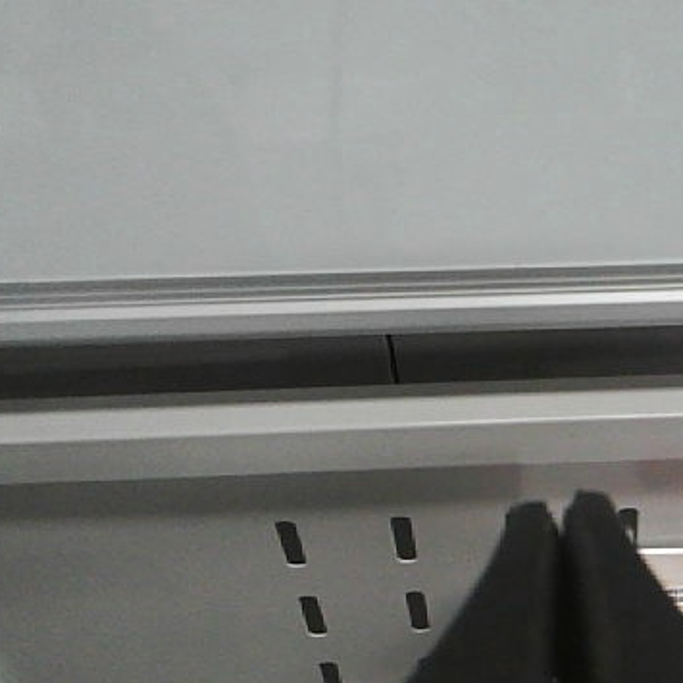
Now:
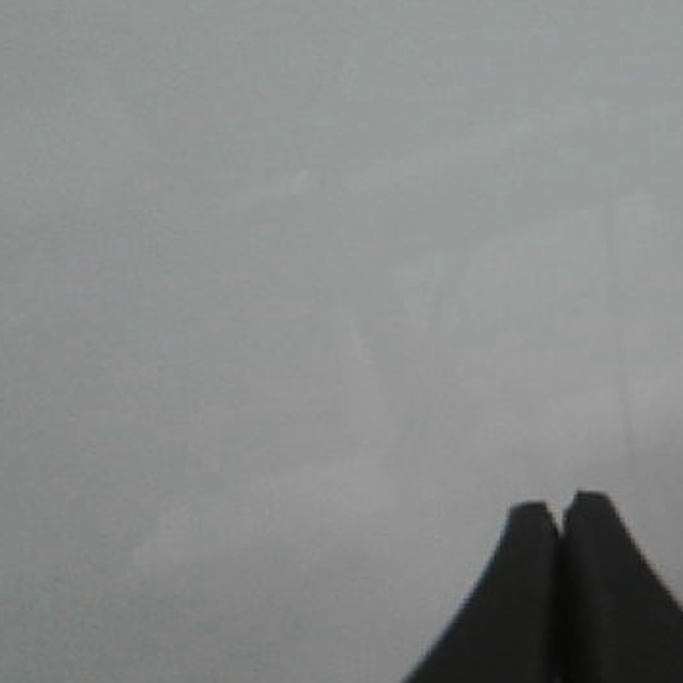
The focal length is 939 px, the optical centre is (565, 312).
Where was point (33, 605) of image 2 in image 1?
out of view
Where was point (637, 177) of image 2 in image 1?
out of view
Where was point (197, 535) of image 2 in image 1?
out of view
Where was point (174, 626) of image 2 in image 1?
out of view
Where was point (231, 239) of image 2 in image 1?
out of view
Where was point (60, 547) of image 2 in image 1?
out of view
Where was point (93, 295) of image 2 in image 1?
out of view
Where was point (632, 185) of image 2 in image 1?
out of view
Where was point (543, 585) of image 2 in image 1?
on the gripper
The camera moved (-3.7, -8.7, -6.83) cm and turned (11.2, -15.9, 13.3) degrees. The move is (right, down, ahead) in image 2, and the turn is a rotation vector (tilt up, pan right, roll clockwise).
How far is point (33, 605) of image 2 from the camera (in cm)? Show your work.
Match in image 1: out of view, so can't triangulate
Estimated depth ≈ 34.4 cm
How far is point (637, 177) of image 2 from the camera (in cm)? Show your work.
Match in image 1: out of view, so can't triangulate
Estimated depth ≈ 25.8 cm
